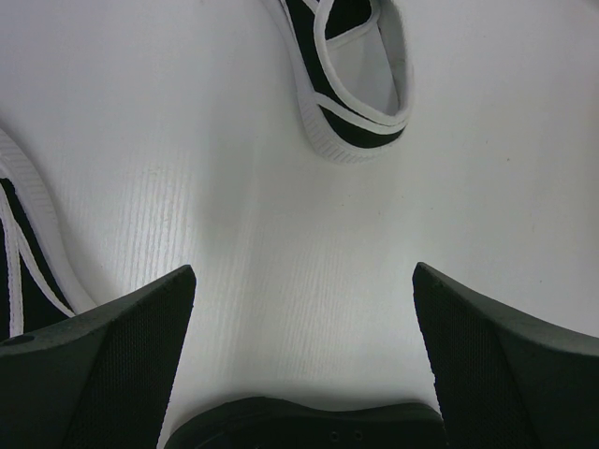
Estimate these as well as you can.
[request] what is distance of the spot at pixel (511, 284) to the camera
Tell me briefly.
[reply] The depth of the spot at pixel (511, 284) is 35.9 centimetres.
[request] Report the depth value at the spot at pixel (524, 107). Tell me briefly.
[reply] The depth of the spot at pixel (524, 107) is 34.4 centimetres.
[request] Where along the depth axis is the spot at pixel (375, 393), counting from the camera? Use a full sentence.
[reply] The spot at pixel (375, 393) lies at roughly 33.6 centimetres from the camera.
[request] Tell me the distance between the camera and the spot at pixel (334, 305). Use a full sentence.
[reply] From where the picture was taken, the spot at pixel (334, 305) is about 31.9 centimetres away.
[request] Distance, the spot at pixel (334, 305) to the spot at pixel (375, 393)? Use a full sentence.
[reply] A string stretched from the spot at pixel (334, 305) to the spot at pixel (375, 393) would measure 9.6 centimetres.
